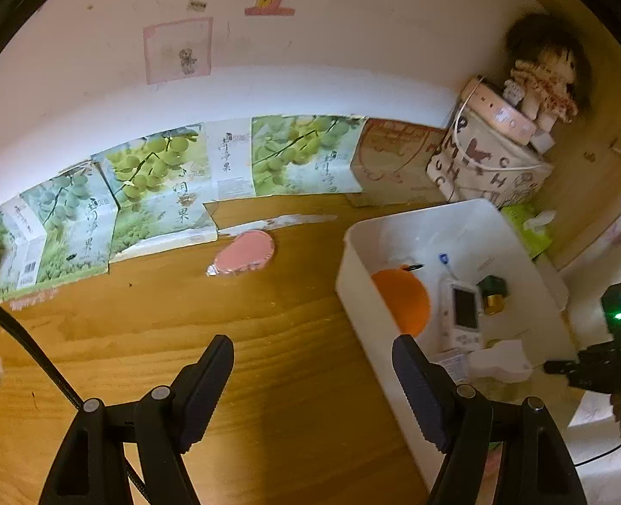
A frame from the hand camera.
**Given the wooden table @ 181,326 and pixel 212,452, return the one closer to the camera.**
Pixel 212,452 is in front.

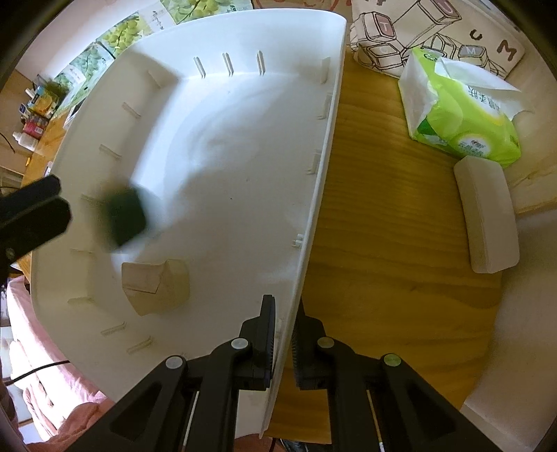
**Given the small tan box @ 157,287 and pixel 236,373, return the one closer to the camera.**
Pixel 236,373 is in front.

